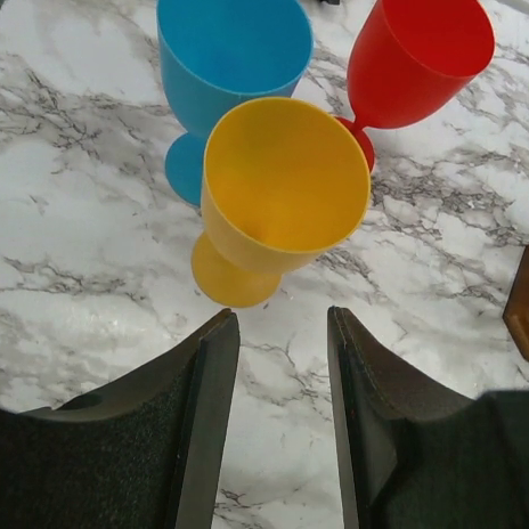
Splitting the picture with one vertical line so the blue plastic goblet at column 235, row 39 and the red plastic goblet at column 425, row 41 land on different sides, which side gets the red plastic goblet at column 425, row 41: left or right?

right

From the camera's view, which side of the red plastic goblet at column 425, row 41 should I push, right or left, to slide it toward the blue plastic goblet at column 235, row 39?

right

